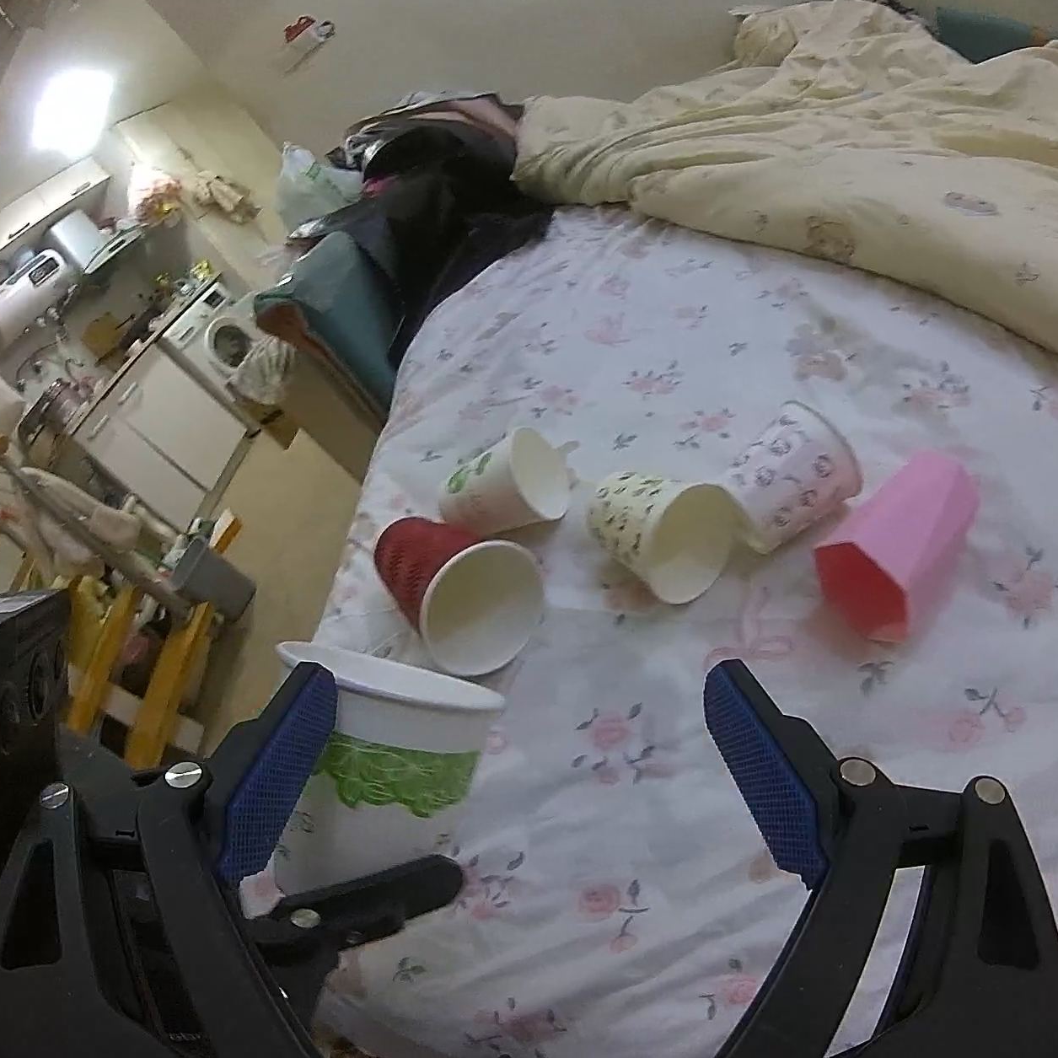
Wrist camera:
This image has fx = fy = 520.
<question>Could you estimate how far the floral bedsheet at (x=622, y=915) is from the camera?
A. 77.8cm
B. 155.8cm
C. 38.9cm
D. 19.4cm</question>
<answer>D</answer>
<question>Verify: width of the small white cup at (x=514, y=486) > 13cm?
A. No
B. Yes</question>
<answer>A</answer>
<question>How long is it, the small white cup at (x=514, y=486)?
A. 5.3cm
B. 2.9cm
C. 9.7cm</question>
<answer>C</answer>
<question>i need the depth for the small white cup at (x=514, y=486)
A. 33.8cm
B. 16.4cm
C. 7.9cm
D. 69.9cm</question>
<answer>A</answer>
